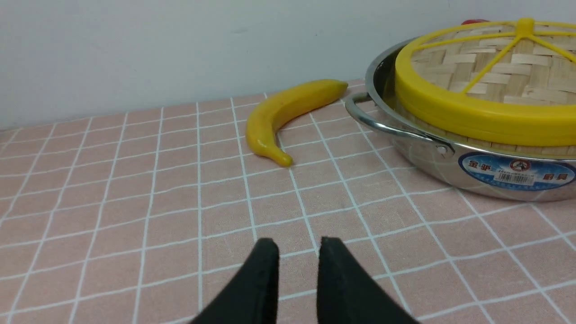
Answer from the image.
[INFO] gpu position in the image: Not found.
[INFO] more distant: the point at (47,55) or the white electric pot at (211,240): Not found.
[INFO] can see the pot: Yep.
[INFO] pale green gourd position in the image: Not in this picture.
